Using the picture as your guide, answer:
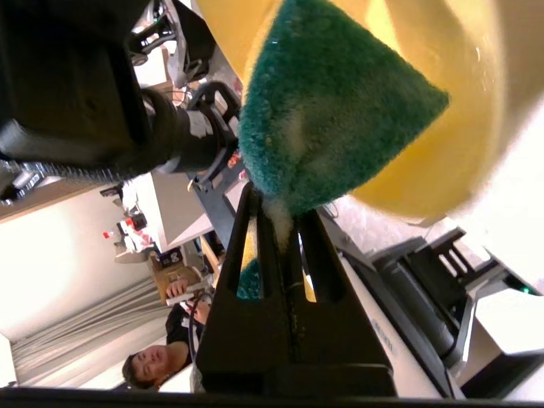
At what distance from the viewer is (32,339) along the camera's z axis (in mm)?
4154

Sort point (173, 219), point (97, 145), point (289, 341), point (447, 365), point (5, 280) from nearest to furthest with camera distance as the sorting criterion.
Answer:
point (289, 341), point (97, 145), point (447, 365), point (173, 219), point (5, 280)

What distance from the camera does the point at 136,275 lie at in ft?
14.931

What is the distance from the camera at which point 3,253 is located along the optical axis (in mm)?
3356

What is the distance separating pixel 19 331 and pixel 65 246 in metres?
1.343

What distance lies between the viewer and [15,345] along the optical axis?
4077 millimetres

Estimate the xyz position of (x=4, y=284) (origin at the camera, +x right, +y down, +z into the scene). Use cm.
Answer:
(-277.3, 83.7, 356.8)

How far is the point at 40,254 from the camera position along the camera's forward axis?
3.597m

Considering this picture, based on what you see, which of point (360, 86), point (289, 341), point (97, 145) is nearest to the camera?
point (289, 341)

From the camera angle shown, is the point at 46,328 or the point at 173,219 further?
the point at 46,328

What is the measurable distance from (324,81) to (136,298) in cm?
500.4

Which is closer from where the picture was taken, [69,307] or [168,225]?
[168,225]

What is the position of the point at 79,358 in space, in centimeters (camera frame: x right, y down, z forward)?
(-222.3, 179.1, 405.7)

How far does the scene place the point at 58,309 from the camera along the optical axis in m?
4.171

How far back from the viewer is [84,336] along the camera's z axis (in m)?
4.234

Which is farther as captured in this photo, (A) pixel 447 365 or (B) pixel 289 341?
(A) pixel 447 365

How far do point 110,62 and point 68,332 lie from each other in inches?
198.32

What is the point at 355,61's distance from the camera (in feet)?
0.313

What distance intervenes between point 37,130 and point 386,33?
0.191 m

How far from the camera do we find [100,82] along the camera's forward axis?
0.124 m

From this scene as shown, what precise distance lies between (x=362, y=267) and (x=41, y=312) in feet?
15.525

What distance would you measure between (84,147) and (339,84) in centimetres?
8.2

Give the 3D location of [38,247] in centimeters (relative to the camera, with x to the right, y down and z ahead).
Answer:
(-237.9, 44.7, 355.2)
